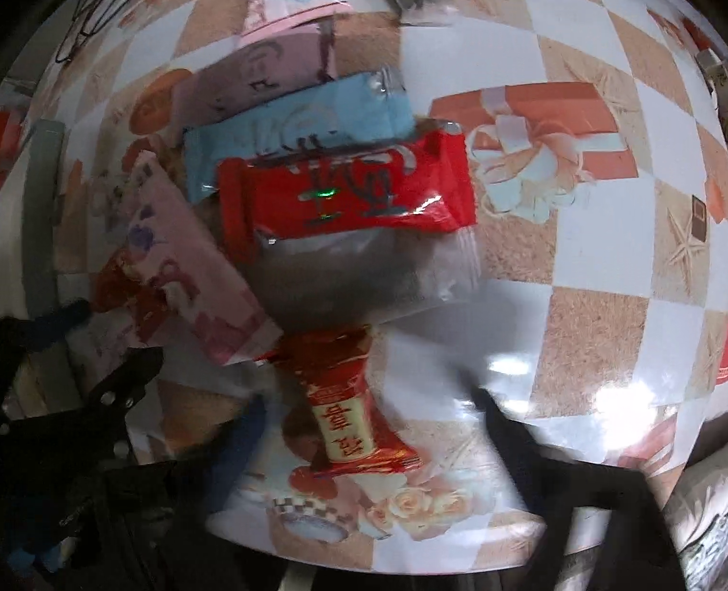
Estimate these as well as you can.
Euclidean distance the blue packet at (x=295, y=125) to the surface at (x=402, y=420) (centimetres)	12.1
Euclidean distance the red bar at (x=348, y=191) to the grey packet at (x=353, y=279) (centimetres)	3.4
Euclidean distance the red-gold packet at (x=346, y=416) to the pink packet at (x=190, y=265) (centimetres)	7.3
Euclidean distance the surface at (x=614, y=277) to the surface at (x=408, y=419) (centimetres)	11.1
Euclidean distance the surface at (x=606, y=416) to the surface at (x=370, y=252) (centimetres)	14.2
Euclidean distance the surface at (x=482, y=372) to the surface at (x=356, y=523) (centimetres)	10.7
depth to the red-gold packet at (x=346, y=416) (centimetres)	8.9
